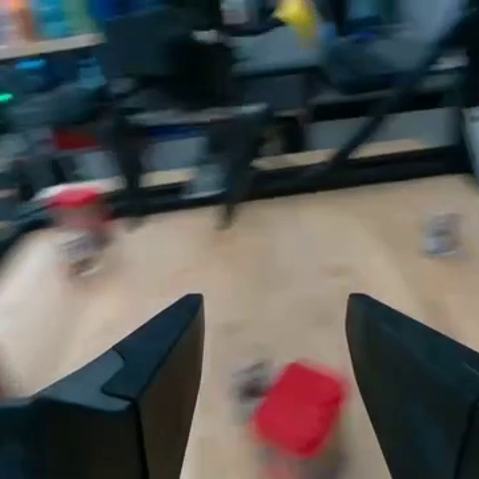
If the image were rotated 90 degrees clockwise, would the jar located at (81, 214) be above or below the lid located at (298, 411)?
above
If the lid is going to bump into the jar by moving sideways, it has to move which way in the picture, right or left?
left
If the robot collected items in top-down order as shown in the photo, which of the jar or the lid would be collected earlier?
the jar
